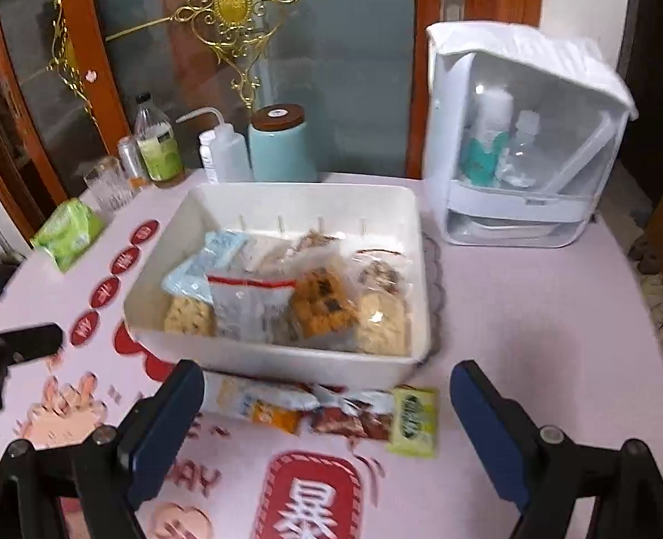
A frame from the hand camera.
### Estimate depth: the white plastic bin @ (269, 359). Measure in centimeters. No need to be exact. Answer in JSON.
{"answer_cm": 30}

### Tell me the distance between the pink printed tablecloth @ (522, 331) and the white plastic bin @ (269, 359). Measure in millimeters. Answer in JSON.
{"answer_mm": 305}

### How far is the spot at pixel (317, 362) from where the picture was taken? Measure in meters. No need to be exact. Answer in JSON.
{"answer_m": 0.29}

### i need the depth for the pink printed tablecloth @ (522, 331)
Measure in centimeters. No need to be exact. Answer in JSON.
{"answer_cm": 38}

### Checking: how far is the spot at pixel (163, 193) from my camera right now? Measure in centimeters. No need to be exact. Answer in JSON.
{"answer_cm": 61}

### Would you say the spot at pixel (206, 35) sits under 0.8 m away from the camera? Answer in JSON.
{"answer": true}

